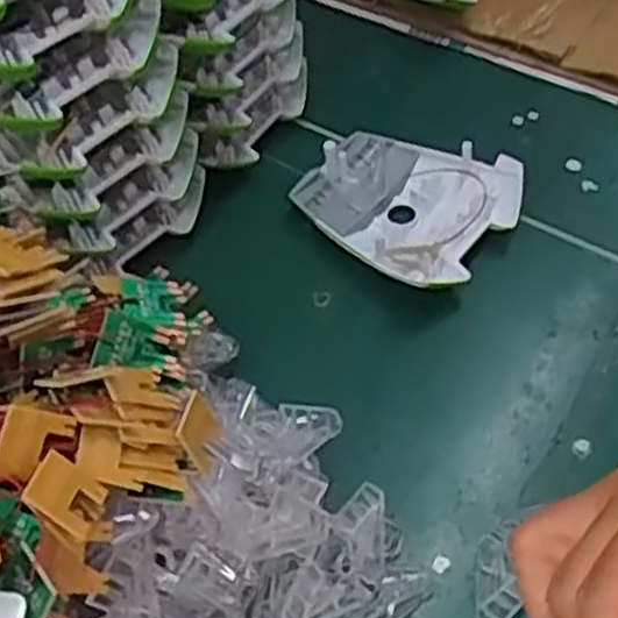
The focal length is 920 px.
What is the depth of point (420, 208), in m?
0.485
